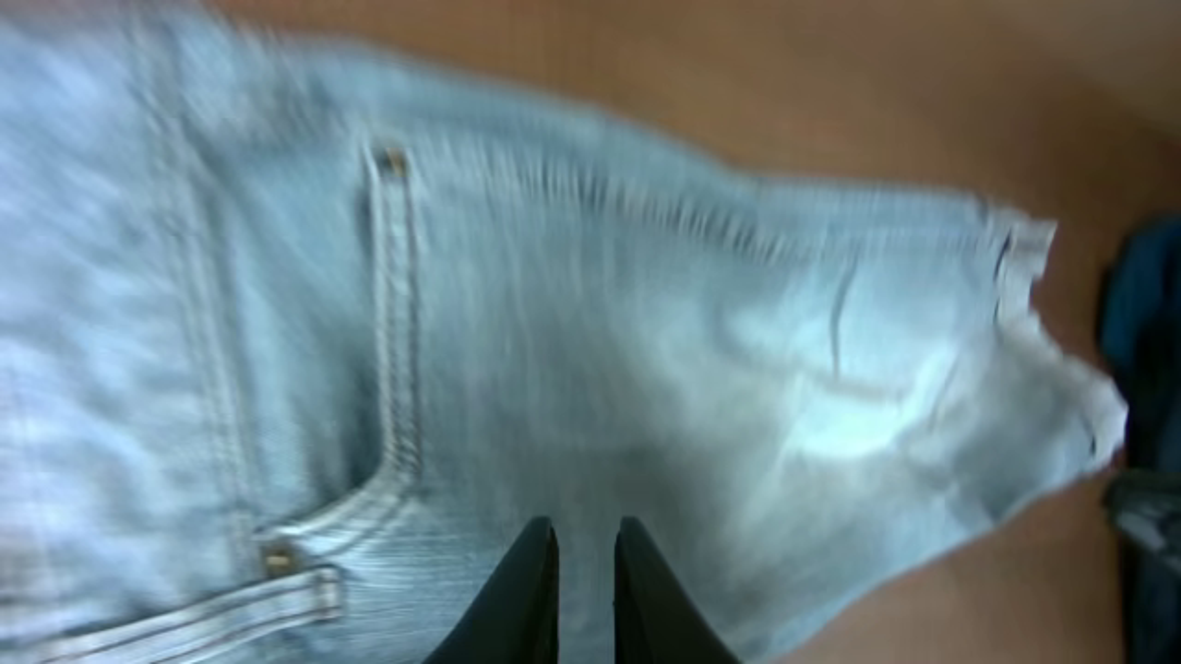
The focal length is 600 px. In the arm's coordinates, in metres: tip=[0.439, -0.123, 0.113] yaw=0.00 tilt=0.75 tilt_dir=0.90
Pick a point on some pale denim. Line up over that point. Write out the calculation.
Pale denim: pixel (412, 314)
Where the gripper would land: (402, 464)
Error right in the picture ≈ 0.002 m
Error up in the picture ≈ 0.052 m
Picture right, in the arm's axes = (cos(yaw), sin(yaw)) = (cos(0.00), sin(0.00)) = (1.000, 0.000)
Picture up, in the arm's axes = (-sin(yaw), cos(yaw)) = (0.000, 1.000)
Move = error right * picture right + error up * picture up = 0.002 * (1.000, 0.000) + 0.052 * (0.000, 1.000) = (0.002, 0.052) m
New position = tip + move = (0.439, -0.123) + (0.002, 0.052) = (0.441, -0.071) m
Distance to move = sqrt(0.002^2 + 0.052^2) = 0.052 m
Lined up to begin with (within 0.02 m)? 0.052 >= 0.02, so no
